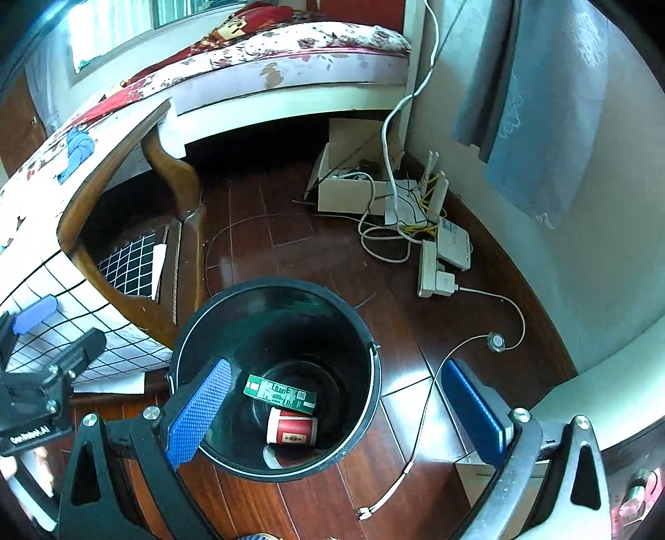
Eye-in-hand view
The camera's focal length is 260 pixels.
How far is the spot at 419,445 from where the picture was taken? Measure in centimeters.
39.5 centimeters.
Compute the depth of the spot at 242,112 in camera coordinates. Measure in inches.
21.9 inches.
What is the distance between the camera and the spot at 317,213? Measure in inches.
29.3 inches.
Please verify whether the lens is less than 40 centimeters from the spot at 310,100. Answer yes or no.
No.
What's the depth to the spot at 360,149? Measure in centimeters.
80.1 centimeters.
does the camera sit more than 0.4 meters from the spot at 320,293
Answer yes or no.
No.
